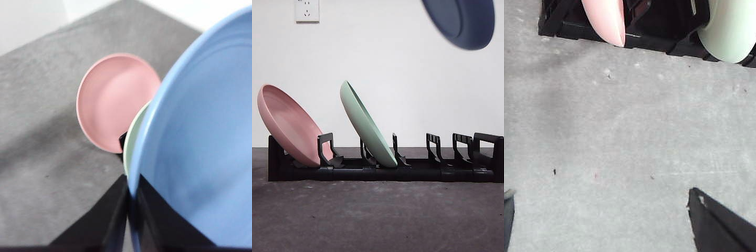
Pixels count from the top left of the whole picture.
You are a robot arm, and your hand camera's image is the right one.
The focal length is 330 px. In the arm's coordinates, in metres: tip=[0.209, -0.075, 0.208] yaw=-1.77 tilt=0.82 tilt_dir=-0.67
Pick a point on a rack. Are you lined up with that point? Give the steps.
Rack: pixel (655, 10)
Going straight down, the gripper lands at: (507, 223)
Error right in the picture ≈ 0.144 m
Error up in the picture ≈ 0.243 m
Picture right, in the arm's axes = (cos(yaw), sin(yaw)) = (cos(-1.77), sin(-1.77)) = (-0.198, -0.980)
Picture up, in the arm's axes = (-sin(yaw), cos(yaw)) = (0.980, -0.198)
Move = error right × picture right + error up × picture up = 0.144 × (-0.198, -0.980) + 0.243 × (0.980, -0.198) = (0.210, -0.189) m
Goal = tip + move = (0.209, -0.075) + (0.210, -0.189) = (0.419, -0.264) m
Distance to move = √(0.210² + (-0.189)²) = 0.283 m
Lined up (within 0.02 m)? 0.283 ≥ 0.02, so no
